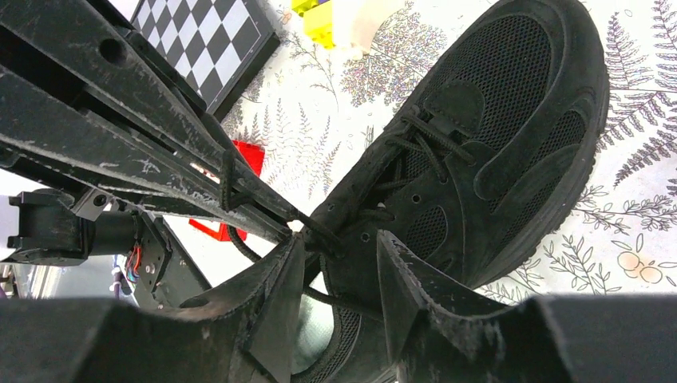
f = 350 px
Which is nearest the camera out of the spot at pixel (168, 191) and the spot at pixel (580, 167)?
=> spot at pixel (168, 191)
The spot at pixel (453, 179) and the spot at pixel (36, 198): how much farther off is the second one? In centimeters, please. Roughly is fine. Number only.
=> 23
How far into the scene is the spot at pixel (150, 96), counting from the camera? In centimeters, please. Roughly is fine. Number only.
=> 11
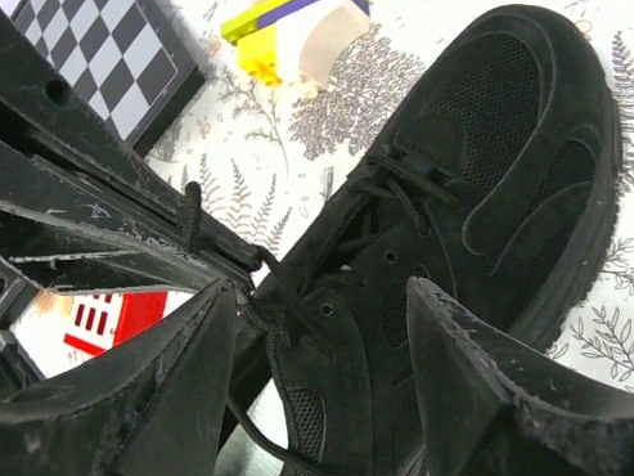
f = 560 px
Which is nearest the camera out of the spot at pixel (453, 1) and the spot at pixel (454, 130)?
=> spot at pixel (454, 130)
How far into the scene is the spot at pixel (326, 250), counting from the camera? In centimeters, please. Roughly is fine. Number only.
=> 21
